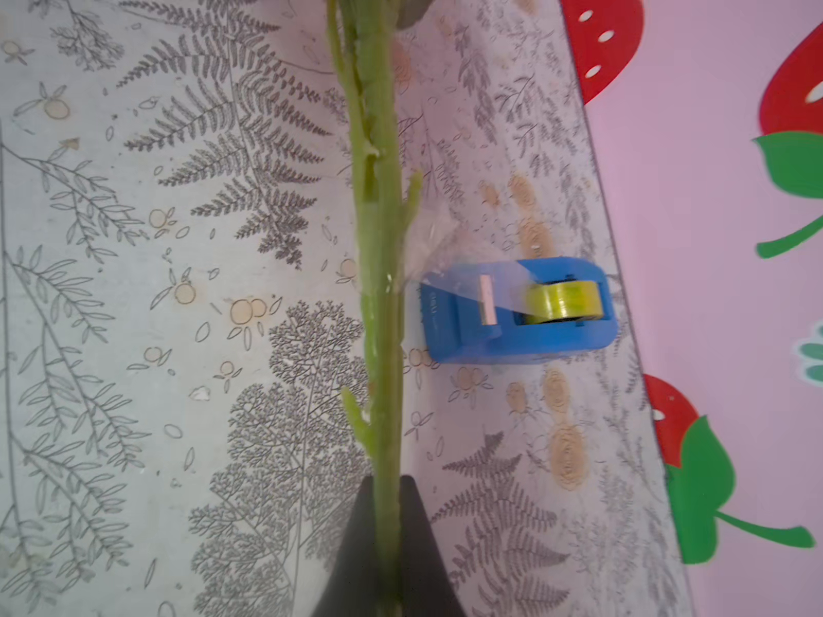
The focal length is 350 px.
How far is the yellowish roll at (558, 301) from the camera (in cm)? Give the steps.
True span ≈ 4.0 cm
Edges: (527, 304), (600, 298)
Apparent span = √((600 - 527)² + (304 - 298)²) = 73 px
Depth = focal length × true span / apparent span = 350 × 4.0 / 73 = 19.2 cm
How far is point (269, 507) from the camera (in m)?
0.152
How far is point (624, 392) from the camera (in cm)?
29.0
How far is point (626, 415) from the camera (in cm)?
28.4
